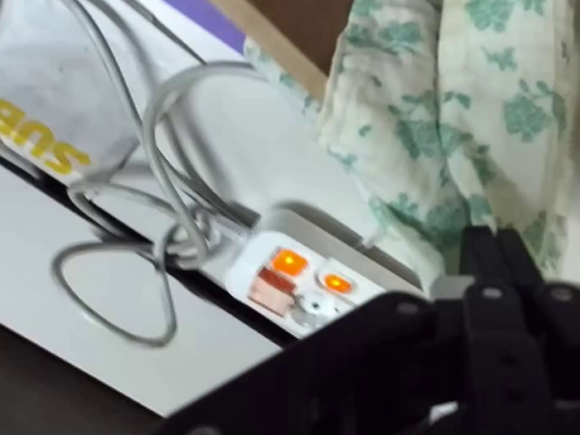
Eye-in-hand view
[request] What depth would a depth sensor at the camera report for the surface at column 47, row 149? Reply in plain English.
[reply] Maybe 497 mm.
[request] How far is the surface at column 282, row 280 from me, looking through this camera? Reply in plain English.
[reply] 478 mm.
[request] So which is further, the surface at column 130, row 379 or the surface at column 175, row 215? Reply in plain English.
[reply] The surface at column 130, row 379, I'd say.
